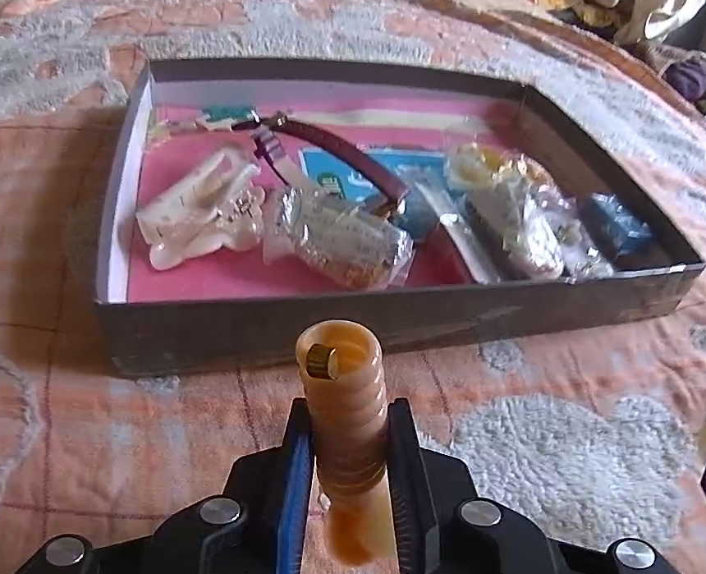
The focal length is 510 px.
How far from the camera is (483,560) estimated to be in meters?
0.07

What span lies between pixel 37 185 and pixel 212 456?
192mm

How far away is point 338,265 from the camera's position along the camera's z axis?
0.22 meters

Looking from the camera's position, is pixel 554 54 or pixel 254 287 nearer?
pixel 254 287

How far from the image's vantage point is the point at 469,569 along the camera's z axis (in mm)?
69

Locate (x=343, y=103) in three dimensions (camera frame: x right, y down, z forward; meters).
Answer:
(-0.007, -0.133, 0.351)

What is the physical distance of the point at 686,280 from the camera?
0.770 ft

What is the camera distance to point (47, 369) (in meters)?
0.17

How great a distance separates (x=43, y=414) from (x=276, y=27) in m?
0.46

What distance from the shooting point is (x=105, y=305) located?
150mm

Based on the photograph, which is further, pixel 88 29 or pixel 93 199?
pixel 88 29

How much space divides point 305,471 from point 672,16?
6.302ft

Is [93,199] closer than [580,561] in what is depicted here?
No

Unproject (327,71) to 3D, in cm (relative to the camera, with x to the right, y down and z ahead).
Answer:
(-1.8, -15.5, 34.1)

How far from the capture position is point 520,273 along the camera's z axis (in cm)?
22.5

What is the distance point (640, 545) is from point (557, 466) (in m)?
0.13

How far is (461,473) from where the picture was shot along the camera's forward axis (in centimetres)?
9.2

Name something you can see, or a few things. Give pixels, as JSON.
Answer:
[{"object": "orange spiral hair tie", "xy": [345, 421]}, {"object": "shallow box", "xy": [390, 331]}]
